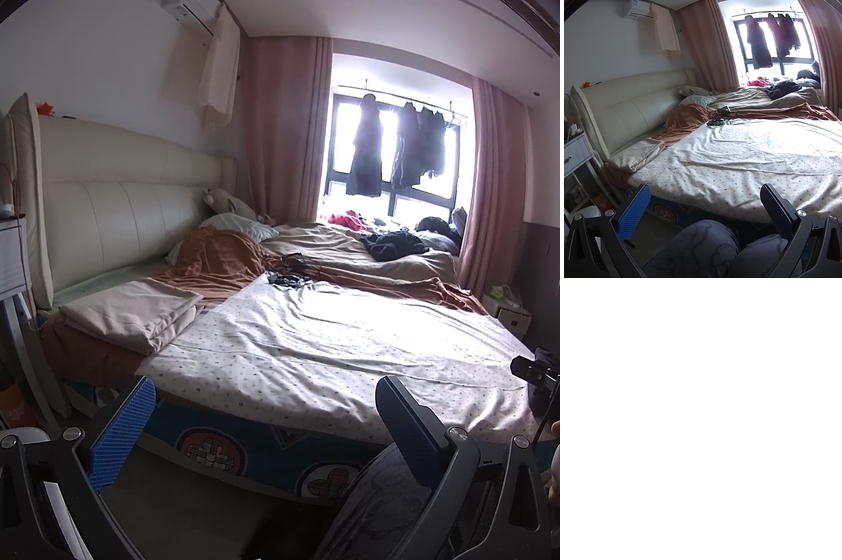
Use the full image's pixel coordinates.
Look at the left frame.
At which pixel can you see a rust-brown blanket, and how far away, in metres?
(218,263), 1.160 metres

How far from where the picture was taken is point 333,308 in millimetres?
916

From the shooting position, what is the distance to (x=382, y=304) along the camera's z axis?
1.041 meters

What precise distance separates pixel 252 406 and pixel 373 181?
235.0 cm

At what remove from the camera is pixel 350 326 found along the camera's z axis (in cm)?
76.4

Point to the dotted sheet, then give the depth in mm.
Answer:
[330, 345], 621 mm

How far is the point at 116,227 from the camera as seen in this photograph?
34.10 inches

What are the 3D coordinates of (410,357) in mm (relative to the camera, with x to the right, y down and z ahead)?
(337, 191, 594)

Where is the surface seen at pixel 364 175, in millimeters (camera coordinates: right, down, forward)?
(779, -961, 2194)

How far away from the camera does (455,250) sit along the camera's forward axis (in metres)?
1.869

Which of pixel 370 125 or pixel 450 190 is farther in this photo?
pixel 450 190

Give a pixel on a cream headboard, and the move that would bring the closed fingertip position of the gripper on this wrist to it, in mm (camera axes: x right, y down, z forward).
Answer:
(124, 228), offset (-609, -258, 782)

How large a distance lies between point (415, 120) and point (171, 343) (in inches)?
103.94

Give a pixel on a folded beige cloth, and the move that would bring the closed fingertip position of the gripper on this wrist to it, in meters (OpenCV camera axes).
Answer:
(132, 312), offset (-0.360, 0.035, 0.457)

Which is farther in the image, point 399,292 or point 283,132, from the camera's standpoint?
point 283,132

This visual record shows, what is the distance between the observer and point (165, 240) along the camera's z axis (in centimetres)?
121.3

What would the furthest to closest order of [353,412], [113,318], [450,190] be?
[450,190] > [113,318] > [353,412]

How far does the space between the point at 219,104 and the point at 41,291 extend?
150.5 cm

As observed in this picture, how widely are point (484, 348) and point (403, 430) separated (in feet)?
3.064

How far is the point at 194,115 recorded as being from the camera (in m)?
1.528

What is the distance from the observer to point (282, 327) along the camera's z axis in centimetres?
69.2
